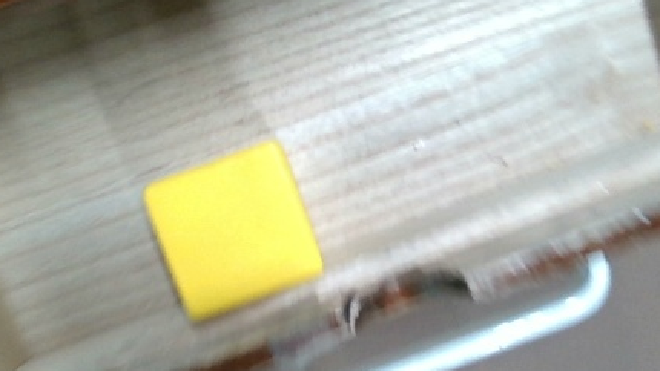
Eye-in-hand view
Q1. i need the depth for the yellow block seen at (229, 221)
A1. 0.203m

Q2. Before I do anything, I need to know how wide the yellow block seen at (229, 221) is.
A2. 0.050m

